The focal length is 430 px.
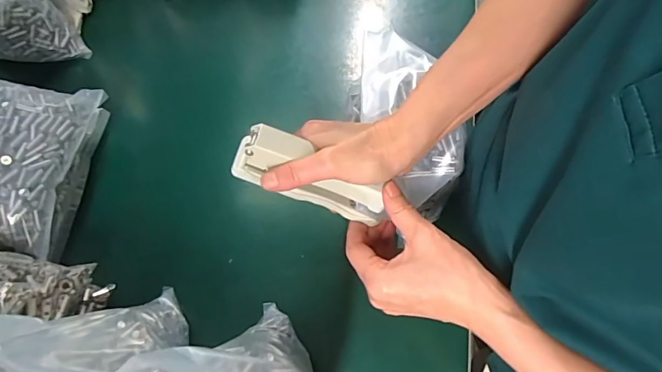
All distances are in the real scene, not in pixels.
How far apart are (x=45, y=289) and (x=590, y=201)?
1.275 ft

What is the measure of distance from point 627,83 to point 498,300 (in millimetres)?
160

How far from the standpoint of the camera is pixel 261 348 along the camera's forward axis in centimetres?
34.9

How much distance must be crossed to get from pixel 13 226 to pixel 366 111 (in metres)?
0.337

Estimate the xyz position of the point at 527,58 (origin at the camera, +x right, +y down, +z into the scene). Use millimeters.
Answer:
(128, -84, 283)

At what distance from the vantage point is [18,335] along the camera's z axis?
268 millimetres

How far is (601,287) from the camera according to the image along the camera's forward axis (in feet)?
0.653

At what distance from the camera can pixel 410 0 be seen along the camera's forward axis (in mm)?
553

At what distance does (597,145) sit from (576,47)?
0.069 metres

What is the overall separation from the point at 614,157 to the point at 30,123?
467 mm

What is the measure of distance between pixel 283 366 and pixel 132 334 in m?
0.125

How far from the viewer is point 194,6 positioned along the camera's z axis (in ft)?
2.232

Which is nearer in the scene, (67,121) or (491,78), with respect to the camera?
(491,78)

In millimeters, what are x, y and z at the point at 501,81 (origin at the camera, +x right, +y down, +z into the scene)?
(116, -71, 294)

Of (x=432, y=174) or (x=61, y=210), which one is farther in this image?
(x=61, y=210)

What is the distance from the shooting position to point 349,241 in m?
0.329

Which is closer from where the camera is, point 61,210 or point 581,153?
point 581,153

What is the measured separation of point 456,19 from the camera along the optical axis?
1.765 feet

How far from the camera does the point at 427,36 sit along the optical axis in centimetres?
53.4

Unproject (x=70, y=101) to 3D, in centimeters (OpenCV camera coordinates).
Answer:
(-26.7, -8.7, 44.4)

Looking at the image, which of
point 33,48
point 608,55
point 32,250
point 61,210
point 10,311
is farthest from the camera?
point 33,48

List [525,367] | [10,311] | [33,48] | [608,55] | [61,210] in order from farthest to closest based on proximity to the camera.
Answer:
[33,48], [61,210], [10,311], [525,367], [608,55]

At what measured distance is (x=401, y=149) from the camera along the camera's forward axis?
303 millimetres
